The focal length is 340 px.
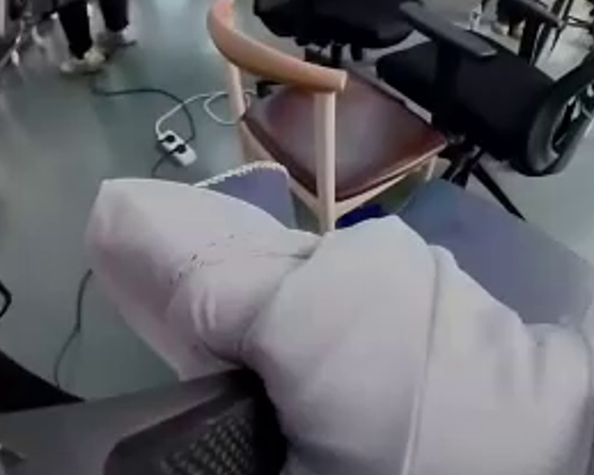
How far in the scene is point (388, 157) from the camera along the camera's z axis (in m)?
0.75

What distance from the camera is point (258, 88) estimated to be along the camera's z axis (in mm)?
1569

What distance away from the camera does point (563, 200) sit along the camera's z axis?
118.0 centimetres

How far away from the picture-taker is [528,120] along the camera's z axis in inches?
26.85

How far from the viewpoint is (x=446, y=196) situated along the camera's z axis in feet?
2.28

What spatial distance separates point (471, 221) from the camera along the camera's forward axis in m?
0.65

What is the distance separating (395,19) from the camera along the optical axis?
1.09 m

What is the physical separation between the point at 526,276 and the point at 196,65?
1.96 meters

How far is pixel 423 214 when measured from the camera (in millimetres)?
677

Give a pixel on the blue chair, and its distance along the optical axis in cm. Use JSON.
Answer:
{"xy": [501, 244], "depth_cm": 60.6}

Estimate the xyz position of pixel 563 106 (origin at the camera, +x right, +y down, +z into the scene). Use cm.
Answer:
(59.1, -31.0, 59.8)

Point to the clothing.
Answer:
(397,382)

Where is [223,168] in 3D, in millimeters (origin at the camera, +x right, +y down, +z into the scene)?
(-284, -256, 1379)

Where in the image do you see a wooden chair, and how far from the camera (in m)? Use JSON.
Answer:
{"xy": [319, 122], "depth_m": 0.516}

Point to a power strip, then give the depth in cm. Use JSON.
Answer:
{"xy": [177, 148], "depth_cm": 142.8}
